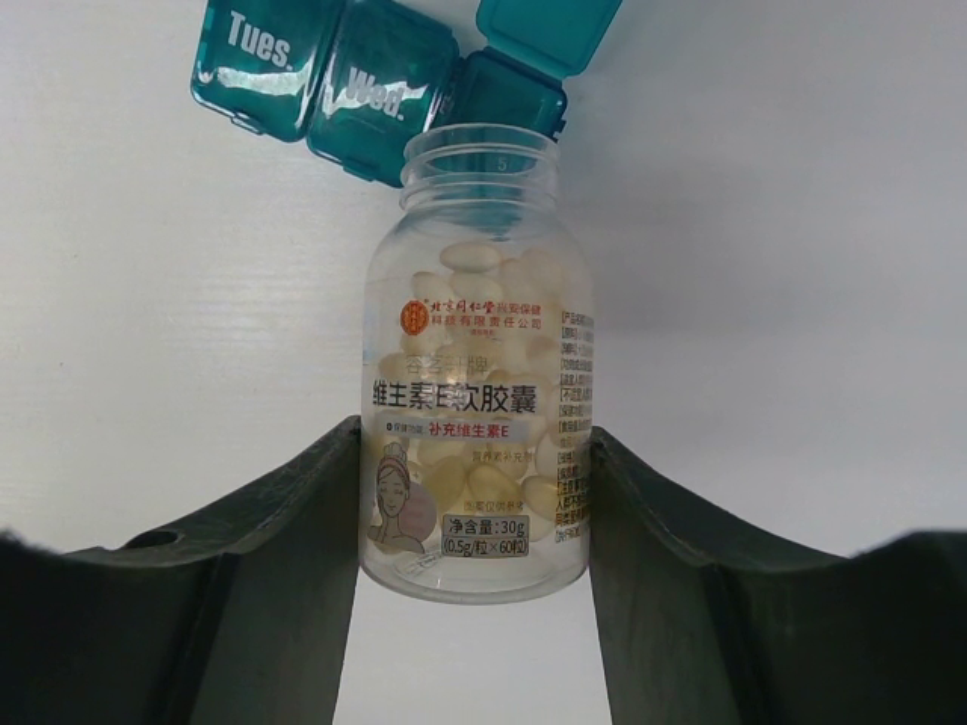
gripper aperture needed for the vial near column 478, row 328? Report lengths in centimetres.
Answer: 4.7 cm
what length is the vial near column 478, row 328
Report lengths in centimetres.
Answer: 9.1 cm
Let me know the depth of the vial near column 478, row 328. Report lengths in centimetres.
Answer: 10.8 cm
